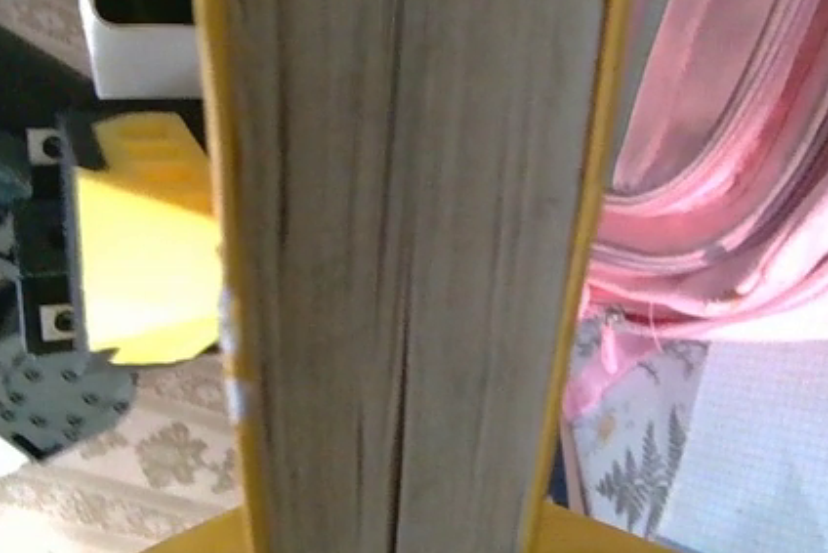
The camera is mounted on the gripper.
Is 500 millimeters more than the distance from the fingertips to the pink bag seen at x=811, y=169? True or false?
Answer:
true
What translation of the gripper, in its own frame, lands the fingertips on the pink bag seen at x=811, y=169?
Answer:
158 millimeters right; 27 millimeters down; 192 millimeters forward
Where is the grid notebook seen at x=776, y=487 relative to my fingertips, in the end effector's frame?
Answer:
170 millimeters right; 168 millimeters down; 178 millimeters forward
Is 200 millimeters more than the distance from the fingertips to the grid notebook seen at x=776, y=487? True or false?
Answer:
false
